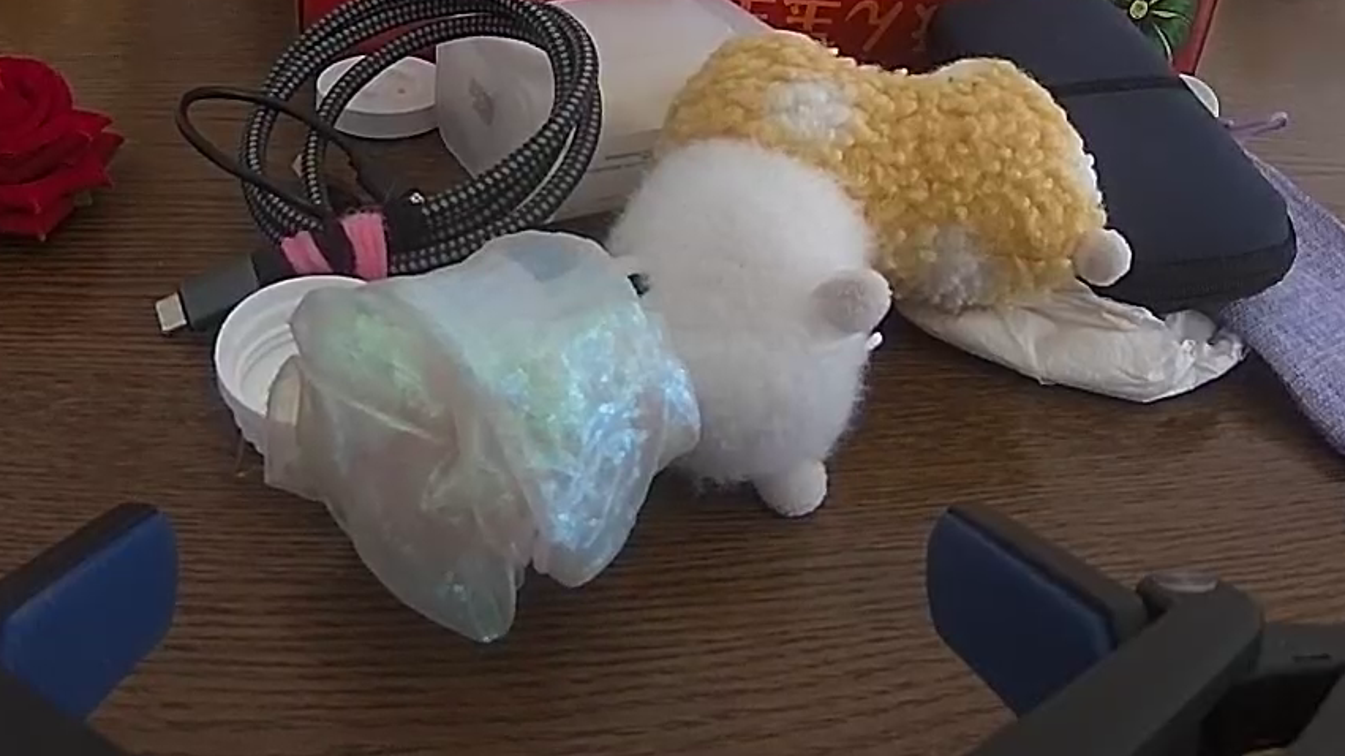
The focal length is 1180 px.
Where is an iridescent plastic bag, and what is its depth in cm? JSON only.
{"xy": [486, 419], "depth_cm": 16.7}
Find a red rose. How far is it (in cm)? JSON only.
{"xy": [3, 155], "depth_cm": 26.7}
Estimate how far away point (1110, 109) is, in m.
0.30
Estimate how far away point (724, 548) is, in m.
0.21
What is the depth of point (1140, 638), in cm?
8.2
